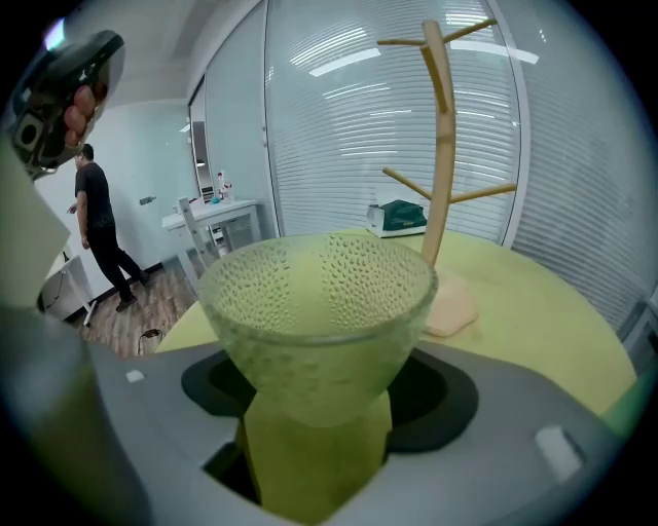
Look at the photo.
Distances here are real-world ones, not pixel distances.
Euclidean pixel [465, 201]–pixel [403, 138]: 29.2 cm
proximity winner pixel [184, 295] vs pixel [465, 201]: pixel [465, 201]
pixel [450, 154] z distance from camera: 11.0 cm
